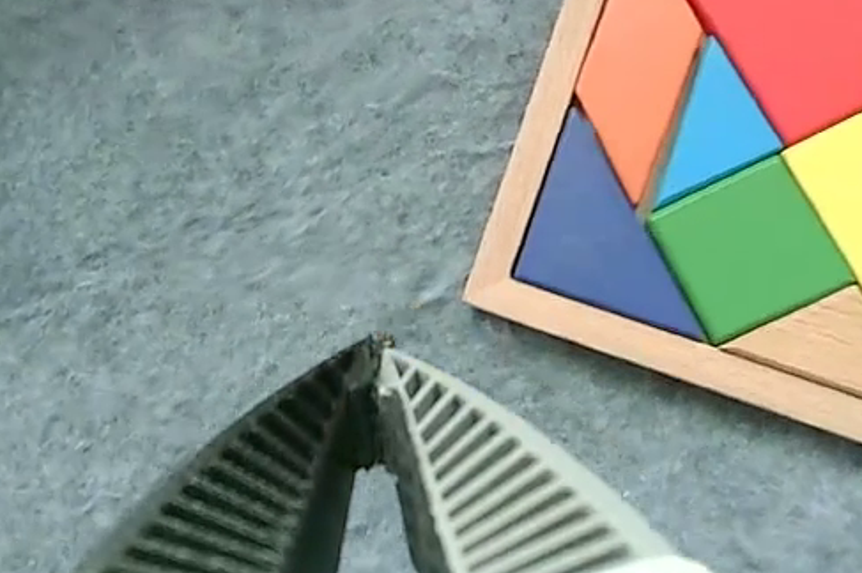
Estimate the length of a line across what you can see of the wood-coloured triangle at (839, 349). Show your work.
Actual size ≈ 2.3 cm
Edges: (827, 384), (860, 291)
Apparent size = √((860 - 827)² + (384 - 291)²) = 99 px
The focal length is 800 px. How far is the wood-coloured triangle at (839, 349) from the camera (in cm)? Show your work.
Distance = focal length · actual size / apparent size = 800 · 2.3 / 99 = 18.6 cm
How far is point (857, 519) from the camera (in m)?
0.183
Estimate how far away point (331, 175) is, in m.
0.228
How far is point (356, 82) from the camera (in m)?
0.230
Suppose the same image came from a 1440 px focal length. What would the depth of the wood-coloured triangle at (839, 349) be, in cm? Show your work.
Distance = focal length · actual size / apparent size = 1440 · 2.3 / 99 = 33.5 cm
